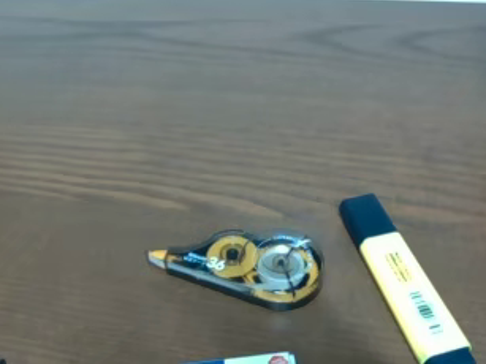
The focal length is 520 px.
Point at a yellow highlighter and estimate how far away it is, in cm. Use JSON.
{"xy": [432, 333], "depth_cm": 24.2}
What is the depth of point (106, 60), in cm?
48.0
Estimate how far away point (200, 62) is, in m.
0.472
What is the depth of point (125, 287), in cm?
28.7
